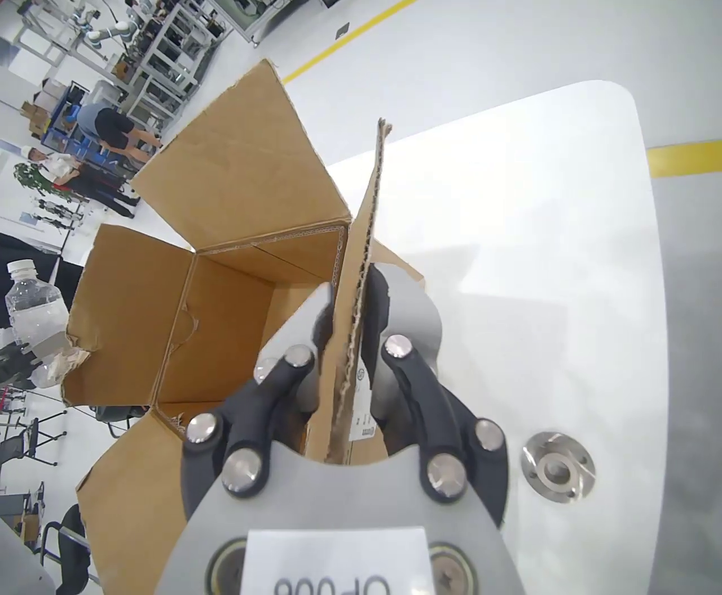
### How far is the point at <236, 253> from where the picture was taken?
Approximately 369 millimeters.

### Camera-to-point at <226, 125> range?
It's roughly 202 millimeters from the lens.

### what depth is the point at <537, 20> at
The camera is 982 millimeters from the point at <537, 20>.

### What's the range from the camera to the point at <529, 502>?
It's 224 millimeters away.

